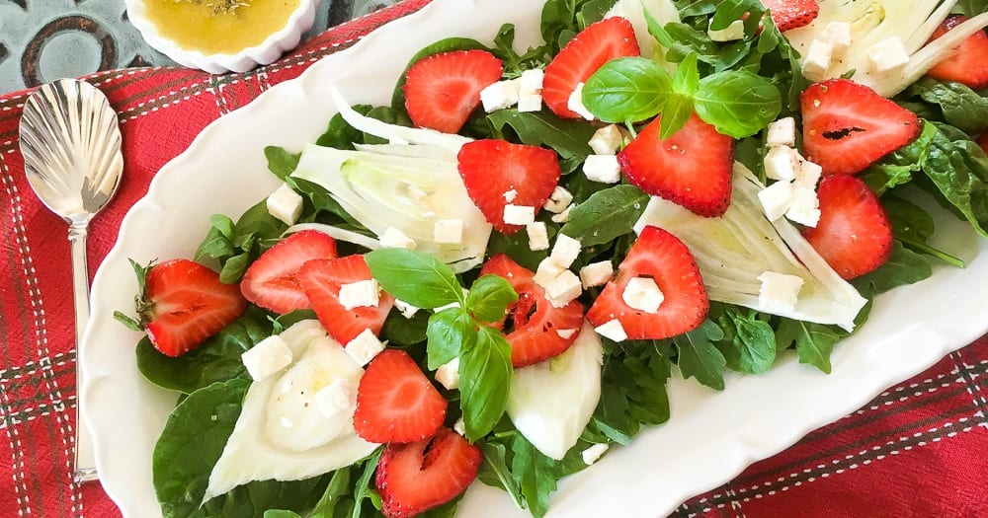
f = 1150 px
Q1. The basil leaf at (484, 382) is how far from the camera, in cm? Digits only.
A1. 38.3

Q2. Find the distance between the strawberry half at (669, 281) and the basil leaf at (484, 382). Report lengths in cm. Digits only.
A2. 7.5

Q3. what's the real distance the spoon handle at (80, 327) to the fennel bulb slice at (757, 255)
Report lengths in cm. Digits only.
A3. 26.8

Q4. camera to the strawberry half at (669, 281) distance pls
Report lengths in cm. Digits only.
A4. 40.3

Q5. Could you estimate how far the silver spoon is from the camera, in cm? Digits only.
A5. 47.8

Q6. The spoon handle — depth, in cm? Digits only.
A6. 46.5

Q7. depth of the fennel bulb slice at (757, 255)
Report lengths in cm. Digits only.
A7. 41.5

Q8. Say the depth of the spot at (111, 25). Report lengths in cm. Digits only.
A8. 52.5

